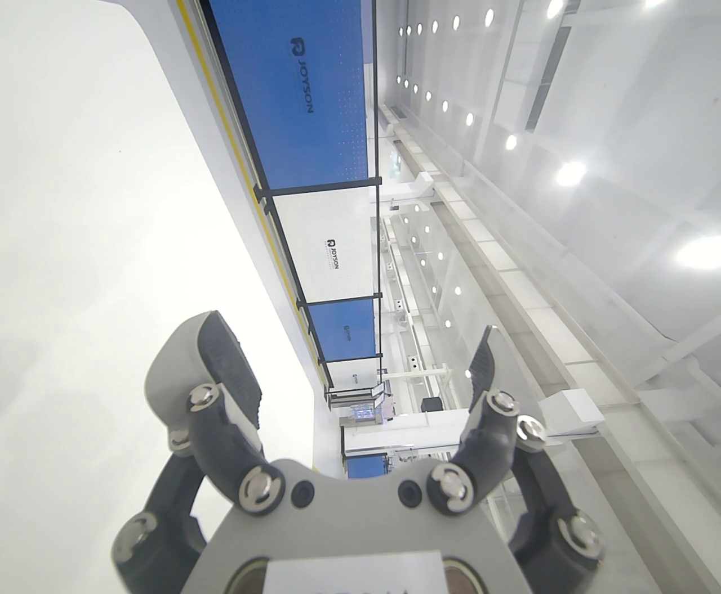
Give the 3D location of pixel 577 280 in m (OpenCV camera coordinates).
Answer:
(2.614, -0.353, 2.955)

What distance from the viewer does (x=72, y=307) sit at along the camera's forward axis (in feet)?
0.628

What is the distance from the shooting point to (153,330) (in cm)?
27.5

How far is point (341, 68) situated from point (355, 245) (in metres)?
1.291

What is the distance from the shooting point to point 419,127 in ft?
20.555

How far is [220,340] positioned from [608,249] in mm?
3666

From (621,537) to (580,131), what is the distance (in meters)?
4.091

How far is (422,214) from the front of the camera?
19.385ft

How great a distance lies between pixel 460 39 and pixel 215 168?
531.0 cm

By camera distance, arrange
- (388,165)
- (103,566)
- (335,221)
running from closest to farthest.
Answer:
1. (103,566)
2. (335,221)
3. (388,165)

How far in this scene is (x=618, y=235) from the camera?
2.421 meters

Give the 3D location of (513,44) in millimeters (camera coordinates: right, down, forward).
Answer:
(2134, -3506, 3206)

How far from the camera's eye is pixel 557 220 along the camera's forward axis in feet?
10.125

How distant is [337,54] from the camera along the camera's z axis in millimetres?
1614

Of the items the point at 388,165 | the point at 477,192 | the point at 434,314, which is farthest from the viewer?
the point at 388,165

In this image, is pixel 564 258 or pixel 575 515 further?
pixel 564 258

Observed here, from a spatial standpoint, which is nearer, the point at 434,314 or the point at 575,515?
the point at 575,515

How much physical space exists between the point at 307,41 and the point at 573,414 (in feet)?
12.051

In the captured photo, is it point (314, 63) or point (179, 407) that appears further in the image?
point (314, 63)

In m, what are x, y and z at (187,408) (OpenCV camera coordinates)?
(-0.049, 0.029, 0.077)

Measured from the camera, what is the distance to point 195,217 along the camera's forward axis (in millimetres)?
374

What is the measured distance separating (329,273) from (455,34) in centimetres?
518.0

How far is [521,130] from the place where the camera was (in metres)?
3.388
